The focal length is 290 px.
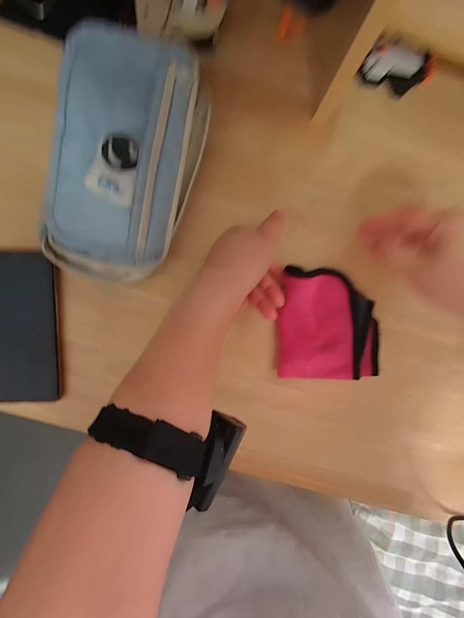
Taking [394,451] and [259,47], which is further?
[394,451]

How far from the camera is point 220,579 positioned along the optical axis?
386 millimetres

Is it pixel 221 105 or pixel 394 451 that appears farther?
pixel 394 451

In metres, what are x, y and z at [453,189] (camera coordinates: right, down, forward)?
(0.255, -0.137, 0.328)

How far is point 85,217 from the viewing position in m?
0.254

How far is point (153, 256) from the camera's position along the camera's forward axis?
0.894ft

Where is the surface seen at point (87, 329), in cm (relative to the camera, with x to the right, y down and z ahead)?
(-15.9, 2.3, 31.4)

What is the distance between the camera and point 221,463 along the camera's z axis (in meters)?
0.218

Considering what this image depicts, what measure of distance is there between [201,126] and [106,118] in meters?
0.084

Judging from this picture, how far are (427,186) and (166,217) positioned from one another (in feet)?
0.979

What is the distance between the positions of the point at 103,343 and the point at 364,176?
0.351 meters

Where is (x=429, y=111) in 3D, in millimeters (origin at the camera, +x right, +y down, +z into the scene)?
(220, -220, 318)

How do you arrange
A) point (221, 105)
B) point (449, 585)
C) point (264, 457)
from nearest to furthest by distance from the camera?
point (221, 105) → point (264, 457) → point (449, 585)

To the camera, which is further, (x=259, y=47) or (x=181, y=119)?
(x=259, y=47)

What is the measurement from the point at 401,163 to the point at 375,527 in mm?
628

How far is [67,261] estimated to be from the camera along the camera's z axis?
280 millimetres

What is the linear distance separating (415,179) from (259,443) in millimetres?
353

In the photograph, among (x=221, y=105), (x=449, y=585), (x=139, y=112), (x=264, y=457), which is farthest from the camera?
(x=449, y=585)

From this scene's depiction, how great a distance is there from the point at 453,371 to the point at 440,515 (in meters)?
0.181

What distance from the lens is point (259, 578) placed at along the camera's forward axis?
0.395 m

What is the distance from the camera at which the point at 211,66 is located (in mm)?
296

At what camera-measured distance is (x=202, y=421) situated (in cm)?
20.2

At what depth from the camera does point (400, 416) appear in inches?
13.31
